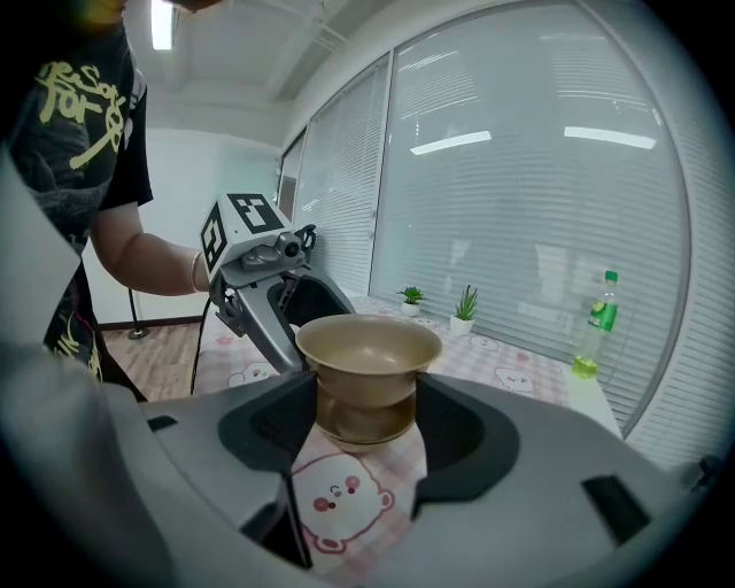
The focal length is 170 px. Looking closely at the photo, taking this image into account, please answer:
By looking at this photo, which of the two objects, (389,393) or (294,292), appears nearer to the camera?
(389,393)

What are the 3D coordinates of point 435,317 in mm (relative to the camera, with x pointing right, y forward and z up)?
(233, 577, -92)

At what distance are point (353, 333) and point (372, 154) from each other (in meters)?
0.941

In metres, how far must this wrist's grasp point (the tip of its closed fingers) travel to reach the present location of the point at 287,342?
0.061

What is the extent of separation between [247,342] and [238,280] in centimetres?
23.6

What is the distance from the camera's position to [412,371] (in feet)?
0.282

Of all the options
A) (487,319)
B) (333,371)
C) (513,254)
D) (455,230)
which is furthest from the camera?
(455,230)

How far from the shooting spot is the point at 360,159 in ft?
2.641

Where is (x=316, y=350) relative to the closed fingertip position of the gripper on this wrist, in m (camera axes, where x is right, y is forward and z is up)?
(-0.030, 0.010, 0.011)

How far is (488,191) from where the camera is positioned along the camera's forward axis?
42.0 centimetres

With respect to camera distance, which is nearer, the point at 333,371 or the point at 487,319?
the point at 333,371

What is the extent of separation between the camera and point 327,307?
0.685 ft

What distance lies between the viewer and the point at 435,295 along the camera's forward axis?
58.1cm

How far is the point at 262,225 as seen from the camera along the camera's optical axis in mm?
150

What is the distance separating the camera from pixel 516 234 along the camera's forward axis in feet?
1.263

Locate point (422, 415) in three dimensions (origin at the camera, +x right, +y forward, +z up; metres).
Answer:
(0.029, 0.080, -0.068)

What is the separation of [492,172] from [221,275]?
67.3 centimetres

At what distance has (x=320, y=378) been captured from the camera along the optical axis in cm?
9.2

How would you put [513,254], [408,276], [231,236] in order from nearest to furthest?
1. [231,236]
2. [513,254]
3. [408,276]

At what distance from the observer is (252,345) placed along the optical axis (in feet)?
0.957

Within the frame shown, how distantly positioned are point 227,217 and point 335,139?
4.326ft

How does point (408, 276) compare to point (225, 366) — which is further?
point (408, 276)

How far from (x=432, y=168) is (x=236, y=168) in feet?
8.143

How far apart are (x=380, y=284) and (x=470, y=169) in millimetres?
557

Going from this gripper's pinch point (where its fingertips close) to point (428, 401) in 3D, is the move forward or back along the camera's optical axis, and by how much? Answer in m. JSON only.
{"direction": "back", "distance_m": 0.030}

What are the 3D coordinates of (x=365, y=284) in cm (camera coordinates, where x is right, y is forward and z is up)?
(-1.5, 80.5, 3.3)

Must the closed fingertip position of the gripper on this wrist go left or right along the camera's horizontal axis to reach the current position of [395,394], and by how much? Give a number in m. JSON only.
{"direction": "right", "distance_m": 0.022}
